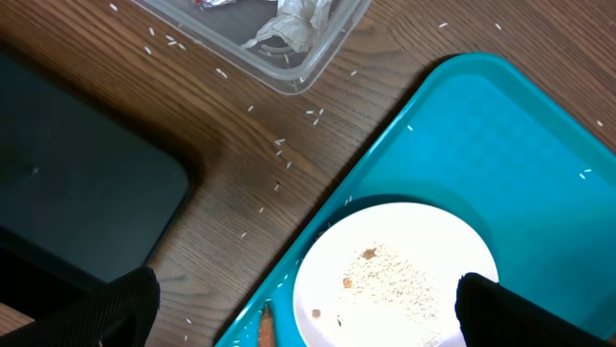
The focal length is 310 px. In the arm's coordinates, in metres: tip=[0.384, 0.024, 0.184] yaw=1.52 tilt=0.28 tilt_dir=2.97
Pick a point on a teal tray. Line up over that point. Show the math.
Teal tray: pixel (482, 153)
Spot straight below the gripper: (300, 173)
Error right in the picture ≈ 0.161 m
Error up in the picture ≈ 0.020 m
Picture right, in the arm's axes = (cos(yaw), sin(yaw)) = (cos(1.52), sin(1.52)) = (0.051, 0.999)
Picture up, in the arm's axes = (-sin(yaw), cos(yaw)) = (-0.999, 0.051)
Move = error right × picture right + error up × picture up = 0.161 × (0.051, 0.999) + 0.020 × (-0.999, 0.051) = (-0.012, 0.162) m
Goal = tip + move = (0.384, 0.024) + (-0.012, 0.162) = (0.372, 0.186) m
Length of the move = √((-0.012)² + 0.162²) = 0.162 m
Already lined up (within 0.02 m)? 0.162 ≥ 0.02, so no
